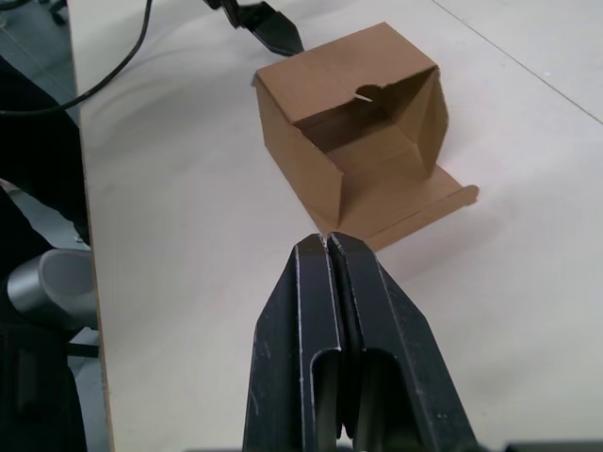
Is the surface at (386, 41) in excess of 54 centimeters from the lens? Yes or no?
No
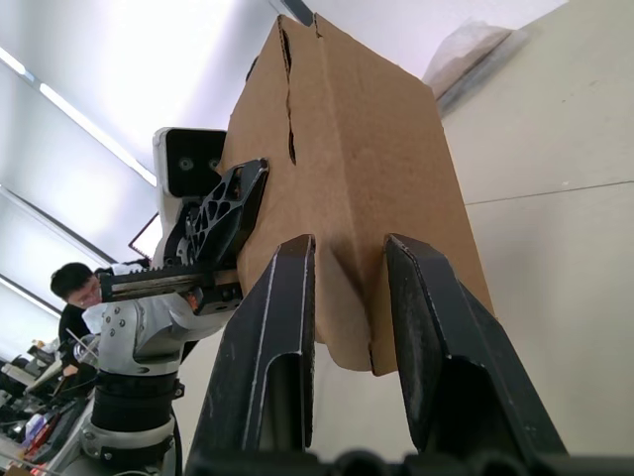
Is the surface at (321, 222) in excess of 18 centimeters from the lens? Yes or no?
No
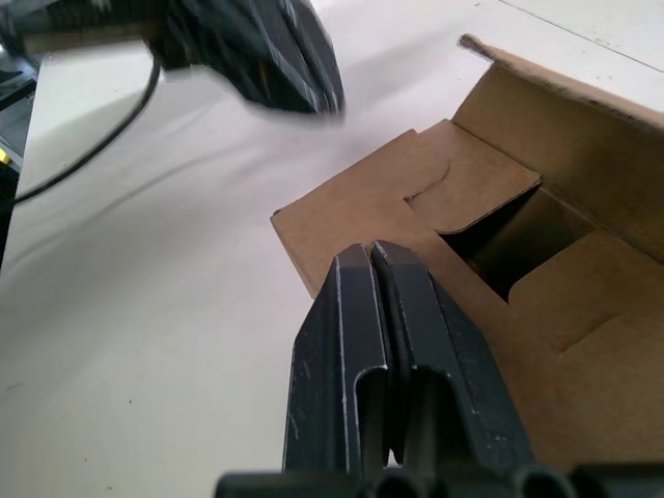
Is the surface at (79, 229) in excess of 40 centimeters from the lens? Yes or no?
No
